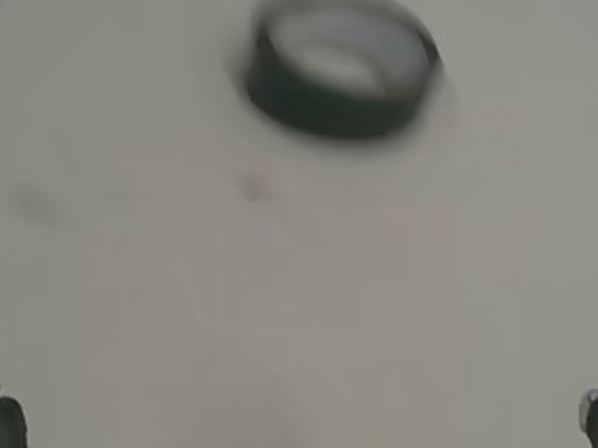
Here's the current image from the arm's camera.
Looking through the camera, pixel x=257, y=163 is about 0.212 meters away.
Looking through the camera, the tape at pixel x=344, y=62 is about 0.246 meters away.
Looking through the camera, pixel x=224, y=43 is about 0.243 meters away.
